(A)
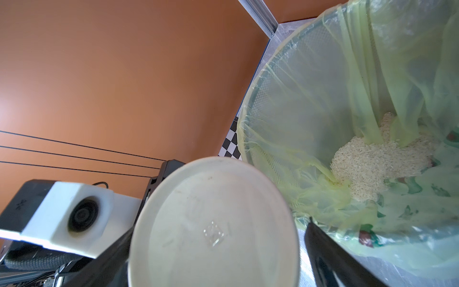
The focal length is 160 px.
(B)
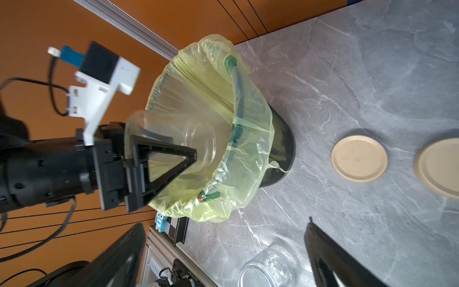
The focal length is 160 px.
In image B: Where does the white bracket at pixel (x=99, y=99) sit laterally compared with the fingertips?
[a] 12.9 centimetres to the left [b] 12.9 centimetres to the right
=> [a] 12.9 centimetres to the left
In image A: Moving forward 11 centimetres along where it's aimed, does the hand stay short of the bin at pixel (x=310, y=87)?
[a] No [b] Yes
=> [b] Yes
